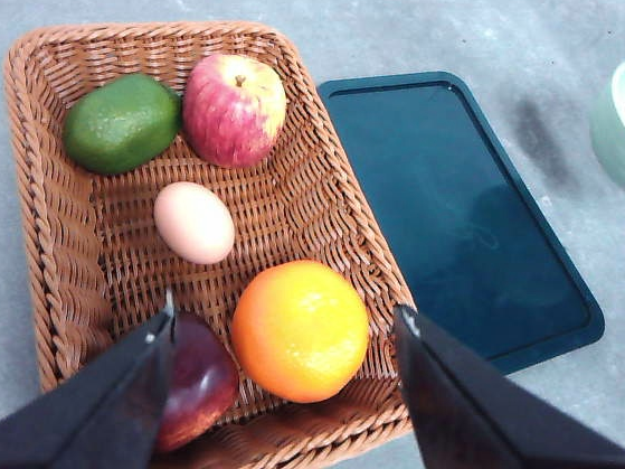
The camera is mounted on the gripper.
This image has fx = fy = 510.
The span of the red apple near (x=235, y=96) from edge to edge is 68 mm.
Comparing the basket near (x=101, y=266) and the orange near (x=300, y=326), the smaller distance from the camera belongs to the orange.
